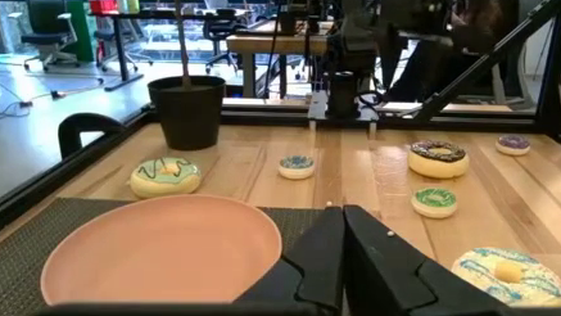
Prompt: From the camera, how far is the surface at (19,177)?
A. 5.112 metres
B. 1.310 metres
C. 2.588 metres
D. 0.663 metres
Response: C

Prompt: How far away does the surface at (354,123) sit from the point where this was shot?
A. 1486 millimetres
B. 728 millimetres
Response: B

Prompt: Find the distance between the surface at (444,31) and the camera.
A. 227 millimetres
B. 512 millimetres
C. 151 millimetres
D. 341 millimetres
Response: B

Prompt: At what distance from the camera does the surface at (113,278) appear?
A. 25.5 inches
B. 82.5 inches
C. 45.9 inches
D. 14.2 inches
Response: D

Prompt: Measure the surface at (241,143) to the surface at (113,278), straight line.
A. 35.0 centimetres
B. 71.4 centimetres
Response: A

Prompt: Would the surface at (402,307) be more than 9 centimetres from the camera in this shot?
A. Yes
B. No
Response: B

